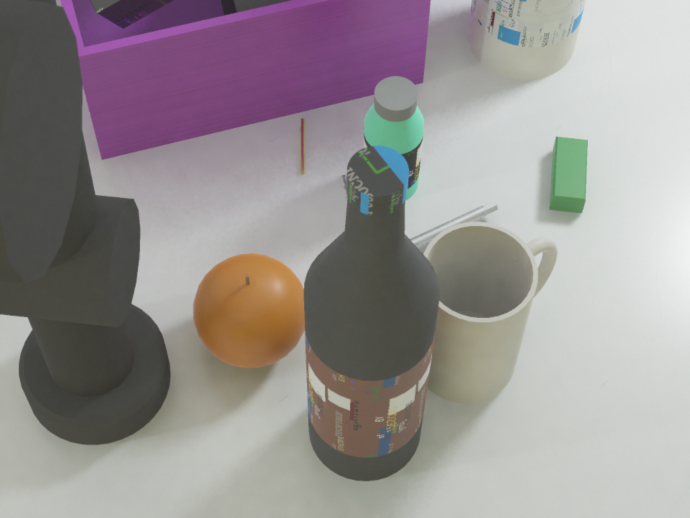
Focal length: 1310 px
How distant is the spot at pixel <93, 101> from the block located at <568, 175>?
13.9 in
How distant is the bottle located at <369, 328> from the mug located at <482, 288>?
8.6 in
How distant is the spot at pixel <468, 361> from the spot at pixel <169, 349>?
8.5 in
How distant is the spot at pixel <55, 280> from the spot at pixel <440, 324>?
9.5 in
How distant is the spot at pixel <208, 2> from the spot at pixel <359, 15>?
7.2 in
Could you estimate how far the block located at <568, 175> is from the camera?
38.5 in
